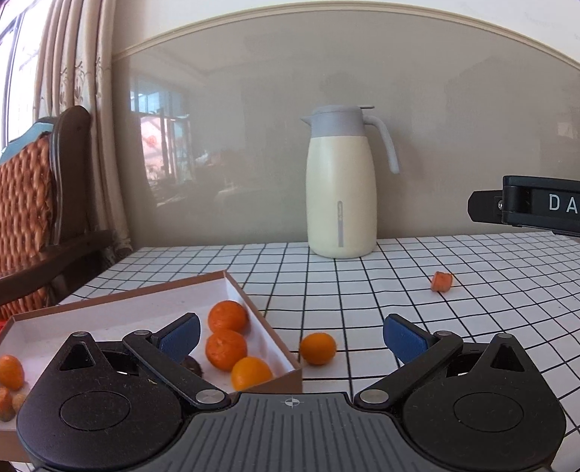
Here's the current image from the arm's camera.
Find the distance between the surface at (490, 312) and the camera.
Approximately 27.3 centimetres
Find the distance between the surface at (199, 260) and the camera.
Approximately 53.1 centimetres
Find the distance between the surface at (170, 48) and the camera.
Approximately 54.0 centimetres
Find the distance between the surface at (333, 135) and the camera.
Approximately 44.3 centimetres
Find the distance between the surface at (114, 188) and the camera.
Approximately 61.3 centimetres
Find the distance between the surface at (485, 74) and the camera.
Approximately 47.3 centimetres
